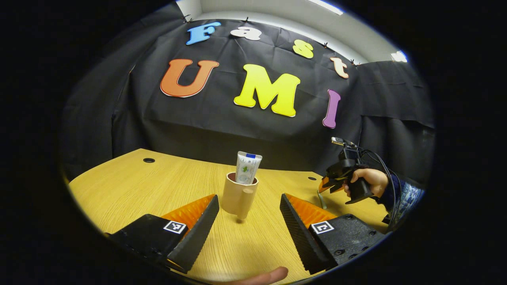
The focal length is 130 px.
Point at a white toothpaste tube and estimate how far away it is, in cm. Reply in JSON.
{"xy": [248, 160], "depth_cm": 24.0}
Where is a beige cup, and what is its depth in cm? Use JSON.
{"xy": [238, 195], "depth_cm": 24.4}
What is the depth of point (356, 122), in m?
0.717
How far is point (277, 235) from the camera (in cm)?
18.4
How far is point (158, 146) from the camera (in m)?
0.513
